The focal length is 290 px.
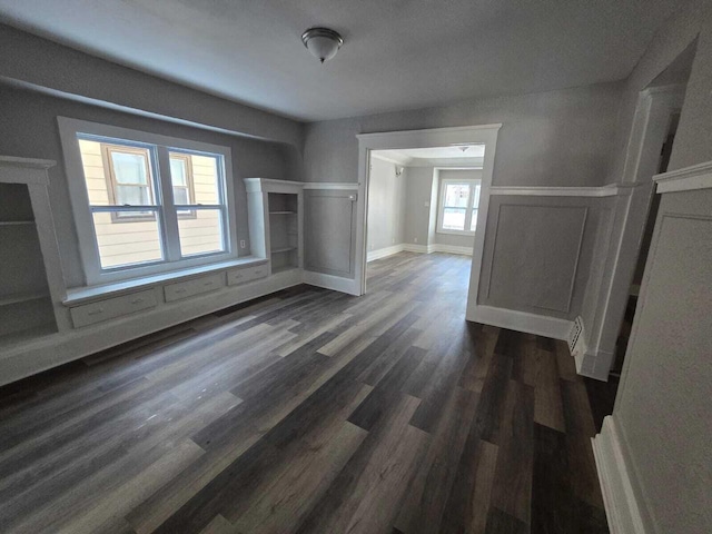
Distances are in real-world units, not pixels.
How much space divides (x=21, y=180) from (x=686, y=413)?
155 inches

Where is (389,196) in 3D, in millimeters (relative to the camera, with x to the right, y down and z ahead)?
(869, -1810, 7375)

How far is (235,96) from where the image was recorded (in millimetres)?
3213

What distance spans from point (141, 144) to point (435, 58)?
303cm

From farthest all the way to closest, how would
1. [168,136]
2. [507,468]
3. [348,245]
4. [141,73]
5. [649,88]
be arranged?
[348,245] → [168,136] → [141,73] → [649,88] → [507,468]

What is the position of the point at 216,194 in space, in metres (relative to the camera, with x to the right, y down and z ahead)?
(-1.92, -1.00, 3.96)

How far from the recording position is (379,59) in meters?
2.25

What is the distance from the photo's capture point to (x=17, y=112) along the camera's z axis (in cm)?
229

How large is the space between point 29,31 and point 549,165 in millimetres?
4330

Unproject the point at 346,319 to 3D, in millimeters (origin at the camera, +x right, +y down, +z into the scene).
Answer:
(-116, 648, 3531)

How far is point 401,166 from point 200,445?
23.9 ft

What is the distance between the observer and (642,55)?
2.07 metres

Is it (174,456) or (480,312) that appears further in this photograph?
(480,312)

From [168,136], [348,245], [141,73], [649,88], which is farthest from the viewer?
[348,245]

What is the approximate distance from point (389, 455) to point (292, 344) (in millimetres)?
1523

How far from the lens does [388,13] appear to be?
1.70 metres

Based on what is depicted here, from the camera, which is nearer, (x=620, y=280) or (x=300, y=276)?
(x=620, y=280)

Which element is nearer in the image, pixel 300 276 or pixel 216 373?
pixel 216 373

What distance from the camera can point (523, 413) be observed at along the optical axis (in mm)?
2033

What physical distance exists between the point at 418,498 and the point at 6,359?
121 inches

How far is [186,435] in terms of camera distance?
178 cm

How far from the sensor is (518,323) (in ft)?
10.8

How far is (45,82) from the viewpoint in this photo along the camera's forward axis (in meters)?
2.13
